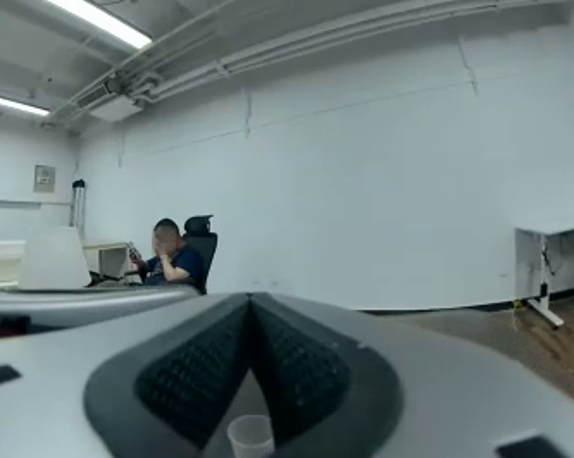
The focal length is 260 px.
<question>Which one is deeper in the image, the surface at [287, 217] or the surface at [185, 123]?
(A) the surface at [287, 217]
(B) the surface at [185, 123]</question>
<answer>B</answer>
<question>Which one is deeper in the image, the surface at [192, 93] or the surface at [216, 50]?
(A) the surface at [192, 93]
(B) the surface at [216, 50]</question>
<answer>A</answer>
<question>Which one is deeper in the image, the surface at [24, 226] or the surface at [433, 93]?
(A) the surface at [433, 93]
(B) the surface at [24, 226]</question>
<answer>B</answer>
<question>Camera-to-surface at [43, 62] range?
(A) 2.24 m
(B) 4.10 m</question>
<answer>A</answer>
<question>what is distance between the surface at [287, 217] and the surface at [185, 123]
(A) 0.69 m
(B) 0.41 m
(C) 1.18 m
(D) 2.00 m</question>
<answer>D</answer>
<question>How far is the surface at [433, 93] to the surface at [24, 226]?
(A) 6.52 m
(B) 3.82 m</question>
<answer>A</answer>
